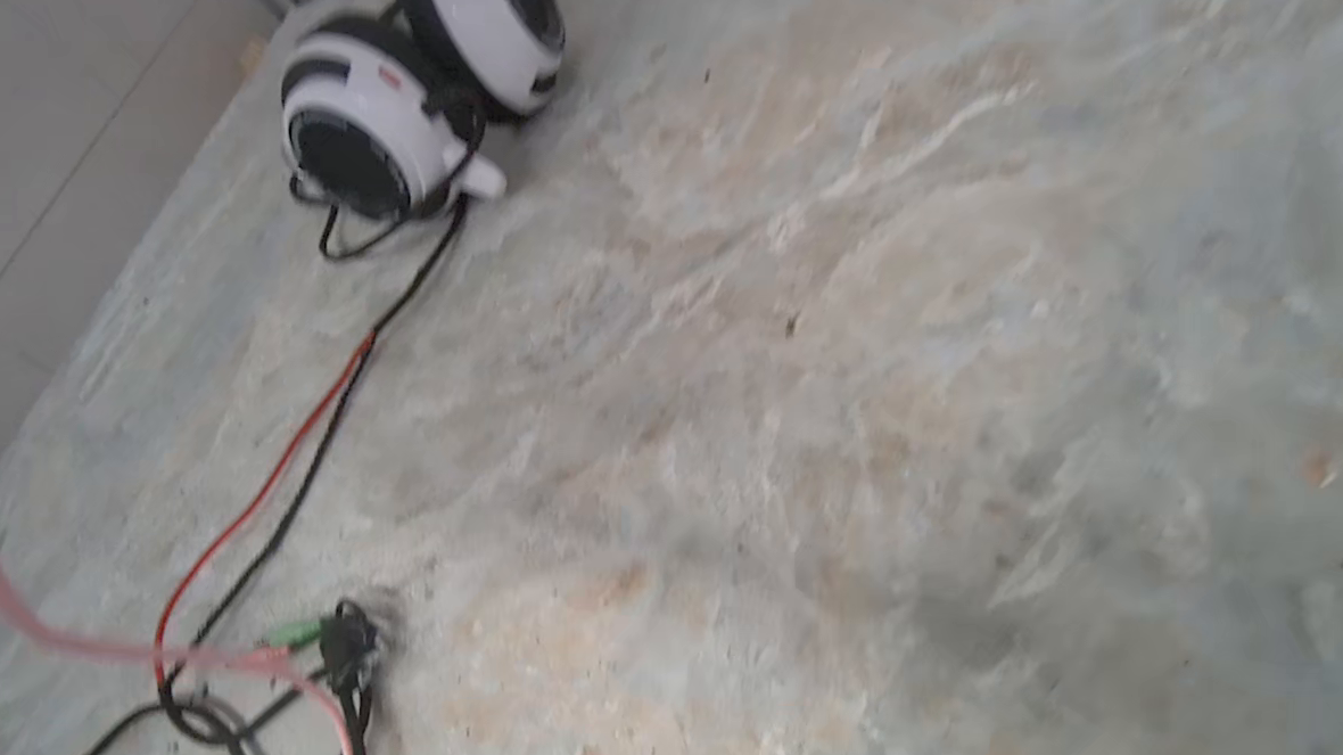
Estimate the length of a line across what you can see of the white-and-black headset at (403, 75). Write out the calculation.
True size ≈ 15.4 cm
Edge pixels: (284, 126), (556, 11)
Apparent size = √((556 − 284)² + (126 − 11)²) = 295 px
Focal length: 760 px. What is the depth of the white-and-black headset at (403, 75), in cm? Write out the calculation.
Depth = focal length × true size ÷ apparent size = 760 × 15.4 ÷ 295 = 39.7 cm
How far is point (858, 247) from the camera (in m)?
0.314
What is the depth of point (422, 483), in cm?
36.5
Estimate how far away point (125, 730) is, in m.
0.382
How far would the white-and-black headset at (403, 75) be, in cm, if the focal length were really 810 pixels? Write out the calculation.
Depth = focal length × true size ÷ apparent size = 810 × 15.4 ÷ 295 = 42.3 cm
